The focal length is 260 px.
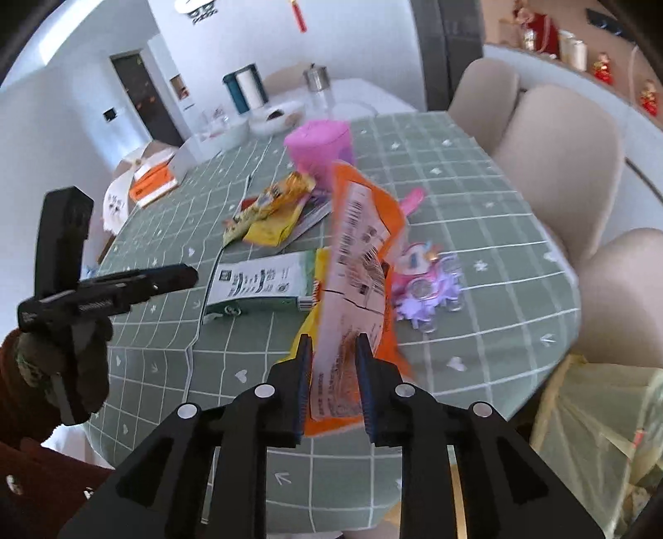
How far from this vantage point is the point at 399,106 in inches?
21.87

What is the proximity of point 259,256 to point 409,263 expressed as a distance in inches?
7.69

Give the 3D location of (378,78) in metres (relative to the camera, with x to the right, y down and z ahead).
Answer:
(0.361, -1.571, 1.538)

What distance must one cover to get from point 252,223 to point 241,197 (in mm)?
176

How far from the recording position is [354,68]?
4.798ft

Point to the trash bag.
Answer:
[601,415]

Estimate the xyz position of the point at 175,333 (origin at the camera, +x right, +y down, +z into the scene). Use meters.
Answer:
(-0.203, 0.072, 0.283)

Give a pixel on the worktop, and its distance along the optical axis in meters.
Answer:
[489,232], 0.260 meters

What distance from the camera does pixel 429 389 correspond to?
0.19 m

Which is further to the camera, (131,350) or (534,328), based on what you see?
(131,350)

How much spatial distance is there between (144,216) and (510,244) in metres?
0.79

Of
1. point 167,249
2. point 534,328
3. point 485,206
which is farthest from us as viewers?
point 167,249

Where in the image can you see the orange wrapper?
[356,265]

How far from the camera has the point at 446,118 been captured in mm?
463

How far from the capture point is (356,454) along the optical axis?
0.17 meters

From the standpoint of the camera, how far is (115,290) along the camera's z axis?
0.12 m

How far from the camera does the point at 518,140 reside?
21.78 inches

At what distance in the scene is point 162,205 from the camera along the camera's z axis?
53.7cm

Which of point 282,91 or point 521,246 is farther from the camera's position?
point 282,91

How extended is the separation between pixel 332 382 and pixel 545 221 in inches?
35.71
